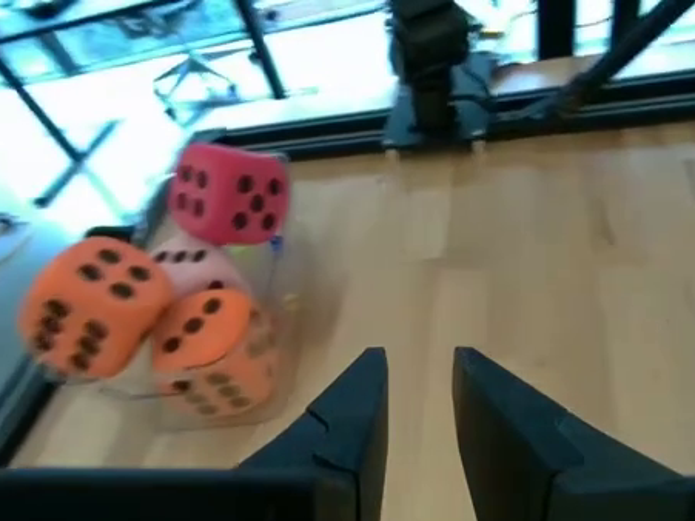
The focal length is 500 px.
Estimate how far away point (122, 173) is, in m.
2.62
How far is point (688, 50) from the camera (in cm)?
62.6
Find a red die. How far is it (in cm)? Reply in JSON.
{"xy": [230, 184], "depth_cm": 43.4}
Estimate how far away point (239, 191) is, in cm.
44.1
